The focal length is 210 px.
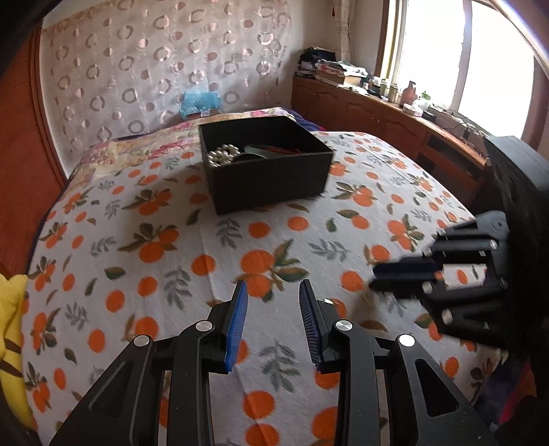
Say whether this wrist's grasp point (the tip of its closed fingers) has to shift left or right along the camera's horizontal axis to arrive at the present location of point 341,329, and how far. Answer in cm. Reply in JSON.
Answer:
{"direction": "right", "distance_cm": 2.6}

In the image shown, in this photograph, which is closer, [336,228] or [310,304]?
[310,304]

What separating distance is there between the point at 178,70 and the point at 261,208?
1.934 m

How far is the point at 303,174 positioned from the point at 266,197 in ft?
0.147

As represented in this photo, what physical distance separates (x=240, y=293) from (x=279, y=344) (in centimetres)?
5.6

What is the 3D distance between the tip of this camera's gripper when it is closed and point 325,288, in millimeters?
53

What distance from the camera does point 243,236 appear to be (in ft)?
0.630

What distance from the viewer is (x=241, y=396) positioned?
0.339 feet

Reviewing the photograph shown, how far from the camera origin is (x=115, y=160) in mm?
840

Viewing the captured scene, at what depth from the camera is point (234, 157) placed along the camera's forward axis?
0.222m

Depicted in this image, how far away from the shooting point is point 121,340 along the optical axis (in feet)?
0.372

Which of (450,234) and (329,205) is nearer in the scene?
(450,234)

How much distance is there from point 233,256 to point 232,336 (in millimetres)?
104

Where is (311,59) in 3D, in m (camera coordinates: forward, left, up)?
(1.509, -0.356, 1.692)

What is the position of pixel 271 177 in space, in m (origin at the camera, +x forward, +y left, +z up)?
(0.196, 0.003, 0.053)

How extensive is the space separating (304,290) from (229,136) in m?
0.238

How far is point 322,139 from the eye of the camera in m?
0.360

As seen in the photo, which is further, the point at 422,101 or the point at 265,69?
the point at 265,69

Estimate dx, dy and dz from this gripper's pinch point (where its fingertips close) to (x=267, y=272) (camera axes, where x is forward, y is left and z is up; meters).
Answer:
(0.038, 0.006, 0.003)

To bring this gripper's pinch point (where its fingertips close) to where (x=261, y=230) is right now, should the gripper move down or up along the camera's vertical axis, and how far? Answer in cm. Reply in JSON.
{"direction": "up", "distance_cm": 3.8}

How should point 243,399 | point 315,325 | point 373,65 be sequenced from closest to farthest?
1. point 315,325
2. point 243,399
3. point 373,65

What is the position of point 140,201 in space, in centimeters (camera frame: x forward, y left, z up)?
(21.6, 16.0, 3.8)

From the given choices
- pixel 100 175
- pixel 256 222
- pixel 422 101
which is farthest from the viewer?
pixel 422 101

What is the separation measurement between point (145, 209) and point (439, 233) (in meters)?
0.298

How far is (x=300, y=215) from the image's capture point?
0.711 feet

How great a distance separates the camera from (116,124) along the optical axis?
4.266 ft

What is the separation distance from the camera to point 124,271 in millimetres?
154
